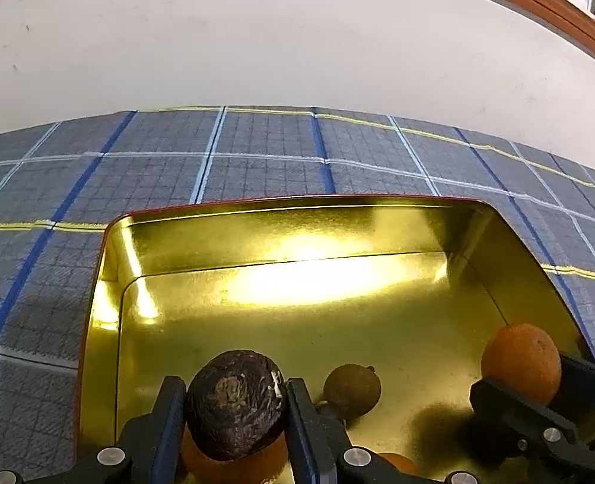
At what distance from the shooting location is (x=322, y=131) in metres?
0.380

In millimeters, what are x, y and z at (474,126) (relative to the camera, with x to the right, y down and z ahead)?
(332, -219, 596)

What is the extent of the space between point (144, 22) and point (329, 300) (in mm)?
475

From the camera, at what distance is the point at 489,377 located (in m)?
0.132

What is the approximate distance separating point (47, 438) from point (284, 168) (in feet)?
0.872

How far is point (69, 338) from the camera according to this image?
165mm

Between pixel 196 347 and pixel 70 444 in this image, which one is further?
pixel 196 347

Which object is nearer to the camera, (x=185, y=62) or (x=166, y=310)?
(x=166, y=310)

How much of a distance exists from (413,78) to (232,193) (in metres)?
0.423

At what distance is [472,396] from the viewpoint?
13.7 centimetres

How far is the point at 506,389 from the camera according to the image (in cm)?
12.2

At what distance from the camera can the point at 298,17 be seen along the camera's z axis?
18.07 inches

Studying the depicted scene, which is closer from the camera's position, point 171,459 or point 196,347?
point 171,459

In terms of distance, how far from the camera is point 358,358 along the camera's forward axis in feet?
0.597

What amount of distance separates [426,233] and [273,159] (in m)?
0.154

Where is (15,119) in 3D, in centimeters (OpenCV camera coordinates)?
(-46.2, -23.3, 46.3)

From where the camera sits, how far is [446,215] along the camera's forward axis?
228 mm

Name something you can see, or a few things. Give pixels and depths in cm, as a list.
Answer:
- small brown round fruit (352, 389): 14.5 cm
- shiny gold rectangular tin tray (290, 229): 20.6 cm
